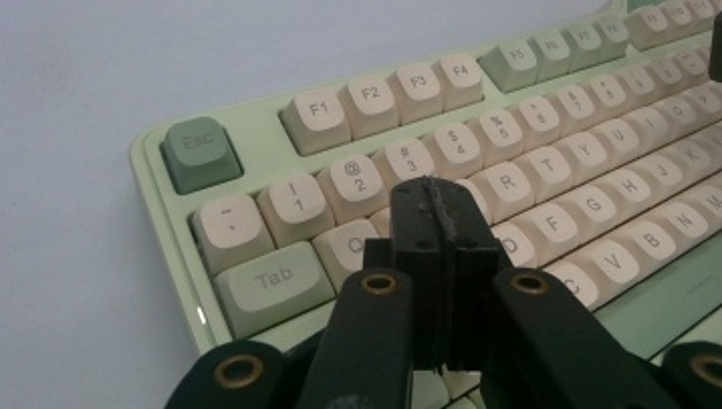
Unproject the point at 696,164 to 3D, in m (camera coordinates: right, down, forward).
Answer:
(0.127, -0.015, 0.159)

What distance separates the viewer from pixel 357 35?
0.224 meters

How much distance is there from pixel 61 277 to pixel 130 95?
3.15 inches

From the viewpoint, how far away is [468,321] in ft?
0.260

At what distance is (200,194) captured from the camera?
0.128 m

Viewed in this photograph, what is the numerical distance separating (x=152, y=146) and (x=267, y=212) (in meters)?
0.042

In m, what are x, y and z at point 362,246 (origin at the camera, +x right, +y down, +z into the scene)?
(0.000, 0.012, 0.121)

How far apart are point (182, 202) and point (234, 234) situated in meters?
0.022

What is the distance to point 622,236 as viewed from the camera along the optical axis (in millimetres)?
138

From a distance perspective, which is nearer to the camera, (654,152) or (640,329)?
(640,329)

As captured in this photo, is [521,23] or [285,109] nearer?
[285,109]

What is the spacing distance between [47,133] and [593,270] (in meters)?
0.197

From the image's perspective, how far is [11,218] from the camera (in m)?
0.148

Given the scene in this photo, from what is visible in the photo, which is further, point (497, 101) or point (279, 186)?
point (497, 101)

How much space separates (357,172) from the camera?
13.1 centimetres

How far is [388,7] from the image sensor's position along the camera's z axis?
0.790 ft

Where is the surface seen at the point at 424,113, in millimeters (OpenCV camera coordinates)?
(23, -32, 154)

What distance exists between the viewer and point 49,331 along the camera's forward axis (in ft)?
0.429

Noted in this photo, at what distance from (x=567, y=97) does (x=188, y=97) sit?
15.2cm

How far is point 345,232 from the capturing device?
123 mm

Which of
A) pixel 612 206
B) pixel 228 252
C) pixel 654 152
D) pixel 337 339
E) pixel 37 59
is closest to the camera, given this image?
pixel 337 339

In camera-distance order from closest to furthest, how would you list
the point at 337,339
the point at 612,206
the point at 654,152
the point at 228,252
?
the point at 337,339 < the point at 228,252 < the point at 612,206 < the point at 654,152

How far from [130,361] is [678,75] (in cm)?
23.4
